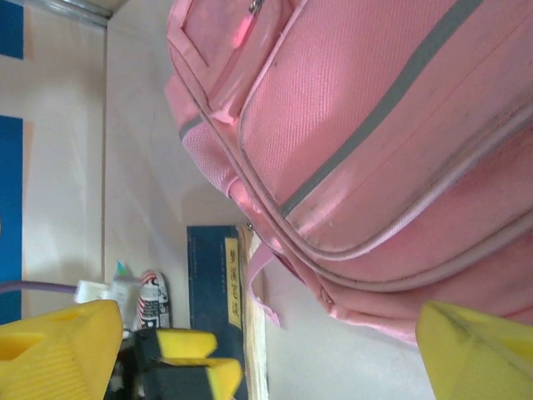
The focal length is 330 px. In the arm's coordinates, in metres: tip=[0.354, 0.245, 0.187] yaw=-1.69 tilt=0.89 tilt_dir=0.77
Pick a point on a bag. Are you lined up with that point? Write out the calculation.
Bag: at (363, 127)
Where the gripper would land if it went straight down: (413, 270)
Error right in the picture: about -0.019 m
Error up in the picture: about 0.078 m
Picture right, in the arm's axes = (cos(yaw), sin(yaw)) = (cos(-1.69), sin(-1.69)) = (-0.119, -0.993)
Picture up, in the arm's axes = (-sin(yaw), cos(yaw)) = (0.993, -0.119)
Move = error right * picture right + error up * picture up = -0.019 * (-0.119, -0.993) + 0.078 * (0.993, -0.119) = (0.080, 0.010) m
Target = tip + move = (0.354, 0.245) + (0.080, 0.010) = (0.434, 0.255) m
Distance to move = sqrt(0.080^2 + 0.010^2) = 0.081 m
Lined up (within 0.02 m)? 0.081 >= 0.02, so no
